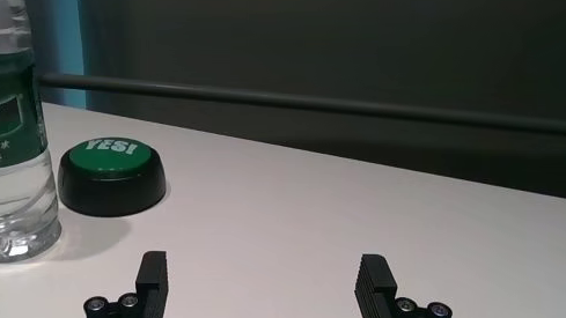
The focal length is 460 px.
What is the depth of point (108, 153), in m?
0.35
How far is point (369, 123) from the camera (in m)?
0.79
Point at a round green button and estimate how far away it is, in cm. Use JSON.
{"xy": [97, 155], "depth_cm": 34.5}
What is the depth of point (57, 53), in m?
0.90
